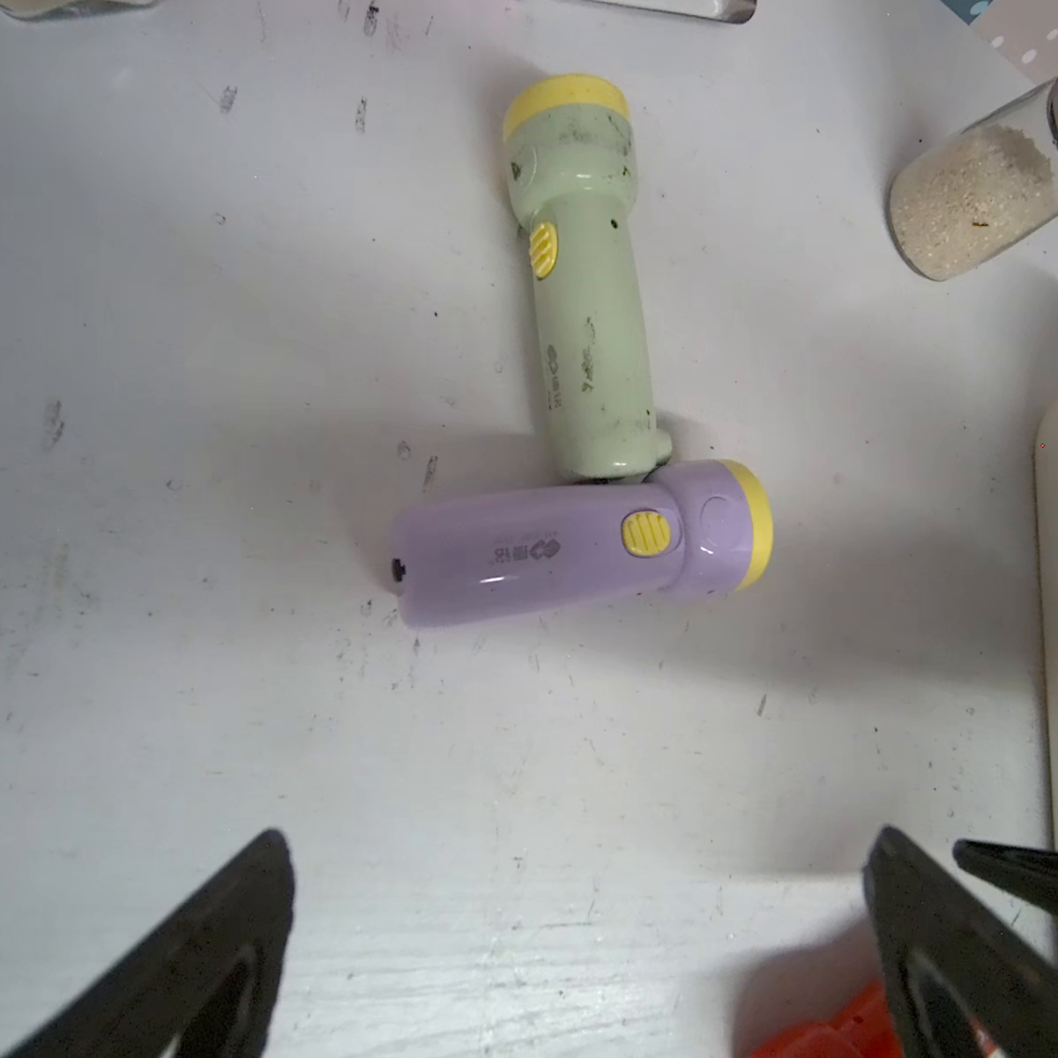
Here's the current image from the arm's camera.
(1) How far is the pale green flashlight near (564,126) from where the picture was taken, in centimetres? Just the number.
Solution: 18.6
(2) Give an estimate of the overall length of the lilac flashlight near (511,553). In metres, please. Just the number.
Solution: 0.120
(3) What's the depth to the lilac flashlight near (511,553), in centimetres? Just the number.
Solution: 16.4
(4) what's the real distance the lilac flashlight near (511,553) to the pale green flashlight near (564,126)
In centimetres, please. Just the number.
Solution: 12.6
